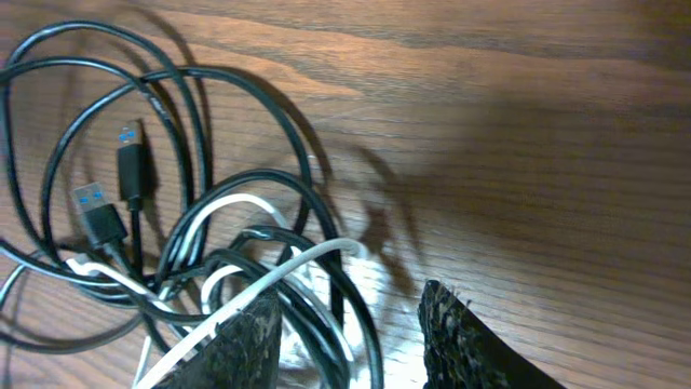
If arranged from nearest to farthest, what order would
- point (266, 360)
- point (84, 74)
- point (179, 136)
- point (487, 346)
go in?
point (487, 346), point (266, 360), point (179, 136), point (84, 74)

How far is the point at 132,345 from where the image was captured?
18.8 centimetres

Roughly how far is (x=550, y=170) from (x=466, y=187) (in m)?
0.03

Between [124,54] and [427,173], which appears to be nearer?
[427,173]

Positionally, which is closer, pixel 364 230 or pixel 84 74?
pixel 364 230

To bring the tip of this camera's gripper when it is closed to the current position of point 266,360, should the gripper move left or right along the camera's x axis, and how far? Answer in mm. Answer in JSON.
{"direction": "left", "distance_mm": 18}

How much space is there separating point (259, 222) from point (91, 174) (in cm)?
11.1

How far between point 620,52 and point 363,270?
0.12 m

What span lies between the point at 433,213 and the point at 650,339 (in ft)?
0.26

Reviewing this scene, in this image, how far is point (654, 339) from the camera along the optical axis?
111mm

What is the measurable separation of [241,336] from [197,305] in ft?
0.39

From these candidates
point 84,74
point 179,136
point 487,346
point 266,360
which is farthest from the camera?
point 84,74

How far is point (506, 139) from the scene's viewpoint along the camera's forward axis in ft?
0.41

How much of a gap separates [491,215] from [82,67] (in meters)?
0.22

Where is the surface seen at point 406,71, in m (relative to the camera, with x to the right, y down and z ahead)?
(0.025, -0.046, 0.134)

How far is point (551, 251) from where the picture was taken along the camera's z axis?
12.0cm

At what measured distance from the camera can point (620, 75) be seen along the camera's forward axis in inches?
4.39

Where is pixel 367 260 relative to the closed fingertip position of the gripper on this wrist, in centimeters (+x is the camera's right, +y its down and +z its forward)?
(1.0, -0.7, 4.7)

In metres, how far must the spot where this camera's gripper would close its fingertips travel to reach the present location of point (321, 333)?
0.04

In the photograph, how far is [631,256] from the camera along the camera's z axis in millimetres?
112

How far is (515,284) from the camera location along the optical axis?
0.12 m

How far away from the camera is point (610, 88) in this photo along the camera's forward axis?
113 mm

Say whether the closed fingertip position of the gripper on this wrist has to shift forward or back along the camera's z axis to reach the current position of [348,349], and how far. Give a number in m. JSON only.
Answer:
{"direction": "forward", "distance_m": 0.040}

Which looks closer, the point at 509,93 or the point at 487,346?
the point at 487,346

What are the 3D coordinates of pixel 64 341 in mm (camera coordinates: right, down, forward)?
(-165, 88, 206)

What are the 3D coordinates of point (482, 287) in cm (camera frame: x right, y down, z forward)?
(5.1, 3.5, 12.8)

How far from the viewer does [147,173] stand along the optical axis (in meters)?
0.18
